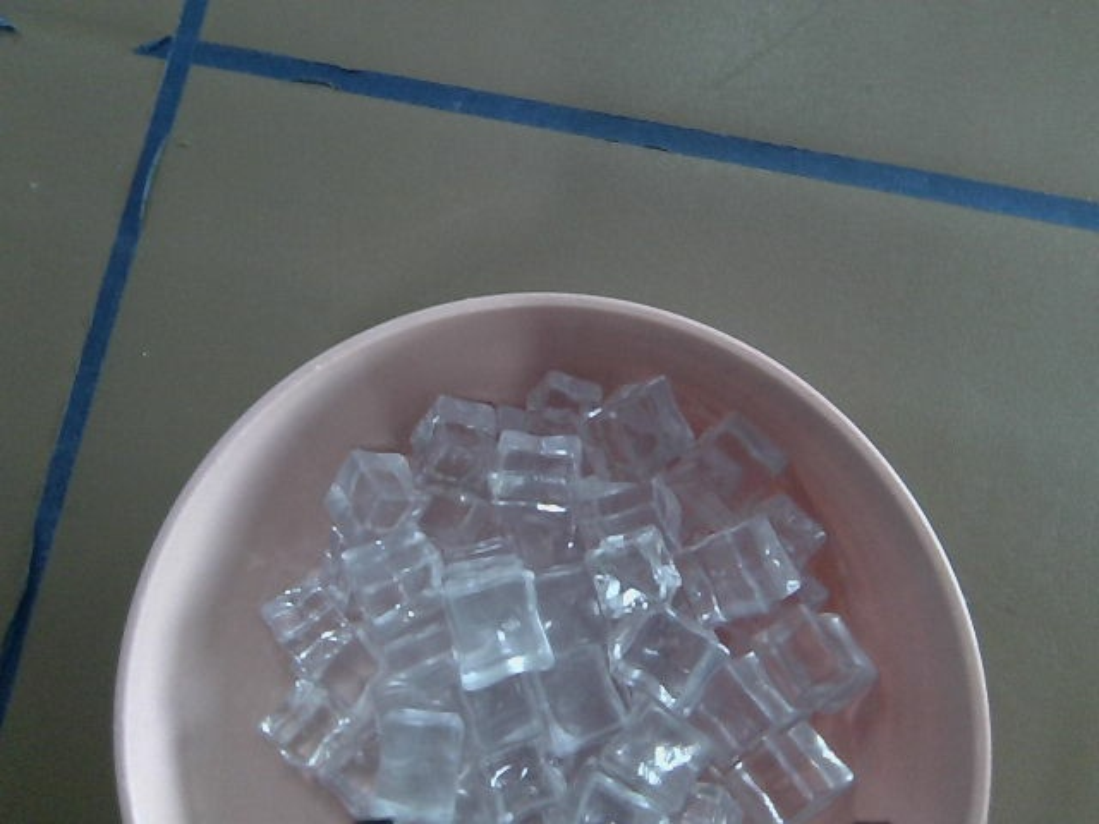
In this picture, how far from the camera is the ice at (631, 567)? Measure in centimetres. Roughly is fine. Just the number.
22
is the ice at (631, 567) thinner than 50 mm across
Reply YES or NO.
YES.
